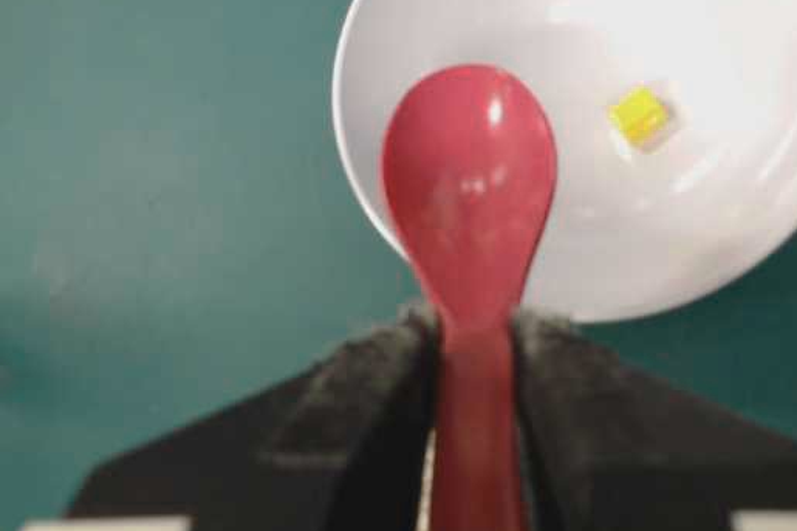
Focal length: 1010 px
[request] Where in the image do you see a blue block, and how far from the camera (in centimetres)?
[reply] This image doesn't seem to have a blue block in it.
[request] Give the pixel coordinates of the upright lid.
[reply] I can't find the upright lid in this picture.
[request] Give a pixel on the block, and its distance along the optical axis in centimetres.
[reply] (638, 116), 32.3 cm
